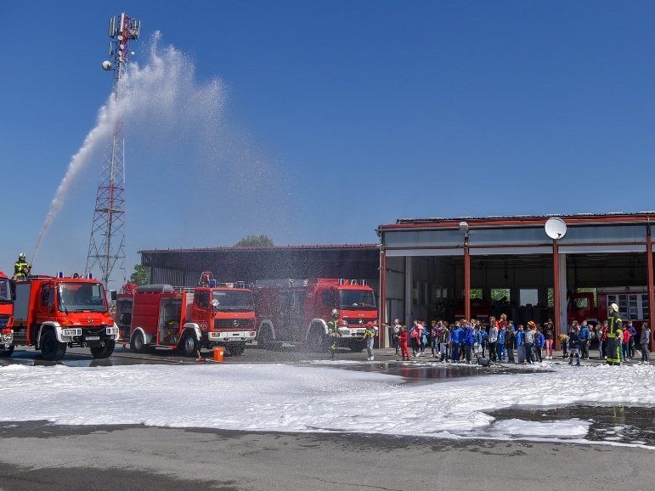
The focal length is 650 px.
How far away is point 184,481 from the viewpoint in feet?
22.3

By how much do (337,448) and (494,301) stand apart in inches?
1318

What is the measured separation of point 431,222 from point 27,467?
29.6m

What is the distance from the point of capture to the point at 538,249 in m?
29.8

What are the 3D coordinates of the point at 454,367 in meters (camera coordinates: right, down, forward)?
(4.14, 3.97, 20.94)

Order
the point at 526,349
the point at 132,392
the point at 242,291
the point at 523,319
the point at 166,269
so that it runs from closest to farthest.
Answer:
1. the point at 132,392
2. the point at 526,349
3. the point at 242,291
4. the point at 523,319
5. the point at 166,269

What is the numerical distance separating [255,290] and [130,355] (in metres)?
7.27

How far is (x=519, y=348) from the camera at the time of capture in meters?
22.2

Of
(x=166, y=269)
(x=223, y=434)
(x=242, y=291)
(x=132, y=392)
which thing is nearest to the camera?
(x=223, y=434)

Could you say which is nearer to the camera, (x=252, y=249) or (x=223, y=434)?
(x=223, y=434)

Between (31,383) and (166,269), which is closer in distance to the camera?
(31,383)

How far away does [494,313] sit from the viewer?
3830cm

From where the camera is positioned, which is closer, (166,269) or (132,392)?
(132,392)

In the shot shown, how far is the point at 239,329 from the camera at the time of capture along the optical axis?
2581 centimetres

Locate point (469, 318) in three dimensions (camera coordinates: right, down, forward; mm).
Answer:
(6357, 3258, 28826)

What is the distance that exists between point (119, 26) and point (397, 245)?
693 inches

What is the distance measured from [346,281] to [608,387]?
17314mm

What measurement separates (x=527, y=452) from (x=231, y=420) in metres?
4.65

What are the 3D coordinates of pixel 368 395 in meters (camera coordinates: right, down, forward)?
(0.82, 3.00, 12.98)

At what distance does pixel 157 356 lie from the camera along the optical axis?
25980 millimetres

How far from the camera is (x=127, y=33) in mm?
33633

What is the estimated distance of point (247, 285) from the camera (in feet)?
117

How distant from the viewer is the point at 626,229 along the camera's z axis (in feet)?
93.7
